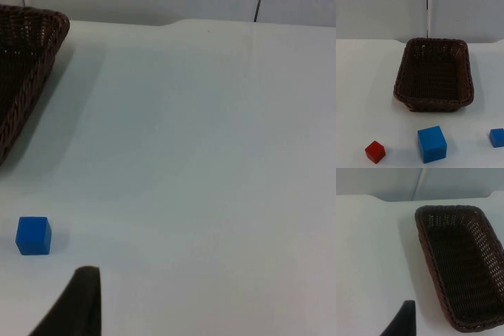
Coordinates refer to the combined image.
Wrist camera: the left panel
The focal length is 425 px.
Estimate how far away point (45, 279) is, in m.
0.435
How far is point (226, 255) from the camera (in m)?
0.444
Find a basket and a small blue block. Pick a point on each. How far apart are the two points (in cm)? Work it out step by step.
Basket: pixel (31, 87), depth ≈ 52.0 cm
Small blue block: pixel (33, 235), depth ≈ 43.1 cm
Offset in the image plane ≈ 17.0 cm
Depth offset = 52.0 − 43.1 = 8.9 cm
Distance = √(offset in the image plane² + depth offset²) = √(17.0² + 8.9²) = 19.2 cm
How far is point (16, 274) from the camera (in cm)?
44.0
